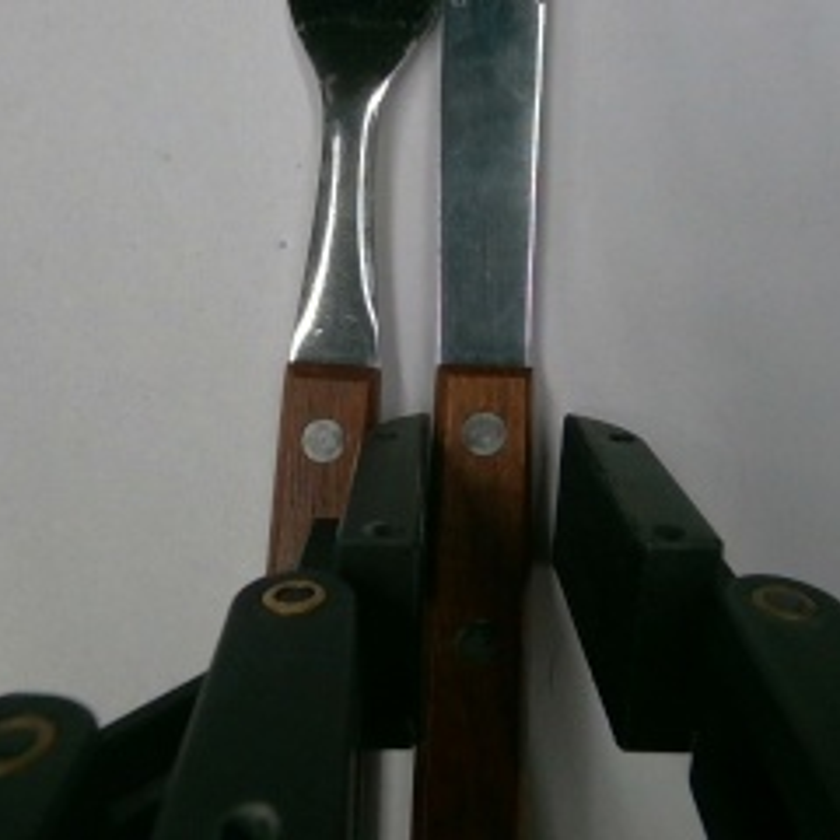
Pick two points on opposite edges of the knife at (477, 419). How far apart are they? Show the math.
Real span ≈ 1.1 cm
Opposite edges: (435, 418), (530, 422)
Apparent span = sqrt((530 - 435)^2 + (422 - 418)^2) = 95 px
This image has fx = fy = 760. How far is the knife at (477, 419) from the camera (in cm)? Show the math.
Distance = focal length * real span / apparent span = 760 * 1.1 / 95 = 8.8 cm
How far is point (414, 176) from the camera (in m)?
0.112
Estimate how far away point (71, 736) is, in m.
0.055
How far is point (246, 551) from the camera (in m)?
0.111
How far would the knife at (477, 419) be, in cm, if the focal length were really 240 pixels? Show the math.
Distance = focal length * real span / apparent span = 240 * 1.1 / 95 = 2.8 cm
